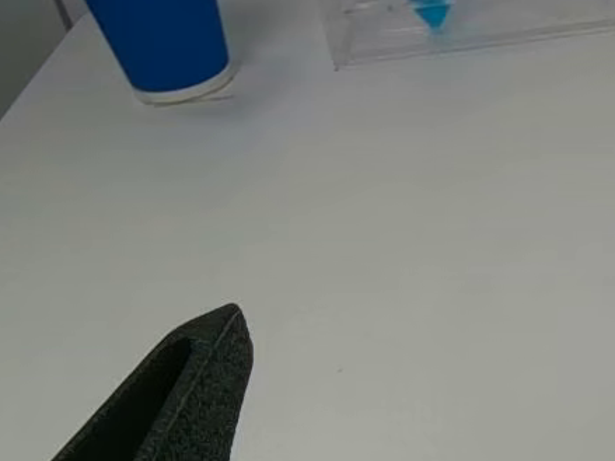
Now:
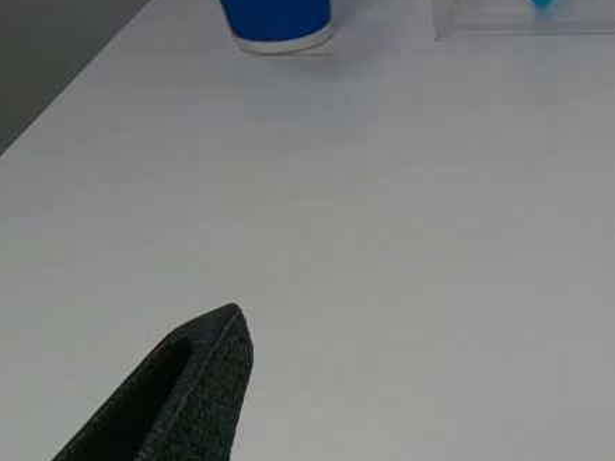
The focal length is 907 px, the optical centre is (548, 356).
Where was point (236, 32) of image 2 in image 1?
[135, 85]
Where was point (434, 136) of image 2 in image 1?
[343, 168]
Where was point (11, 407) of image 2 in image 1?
out of view
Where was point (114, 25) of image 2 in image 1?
[14, 88]
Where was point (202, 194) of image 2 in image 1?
[117, 253]
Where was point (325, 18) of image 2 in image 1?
[223, 61]
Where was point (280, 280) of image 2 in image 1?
hidden
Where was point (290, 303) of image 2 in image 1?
hidden
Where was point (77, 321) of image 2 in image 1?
[6, 397]
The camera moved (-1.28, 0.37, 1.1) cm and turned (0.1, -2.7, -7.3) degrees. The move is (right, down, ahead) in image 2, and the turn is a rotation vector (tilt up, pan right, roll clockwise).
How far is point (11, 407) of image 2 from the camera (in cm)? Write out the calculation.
In image 1: out of view, so can't triangulate
Estimated depth ≈ 30.9 cm
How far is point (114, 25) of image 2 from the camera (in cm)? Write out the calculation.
In image 1: (14, 88)
Lens distortion: too large to triangulate
Estimated depth ≈ 78.7 cm
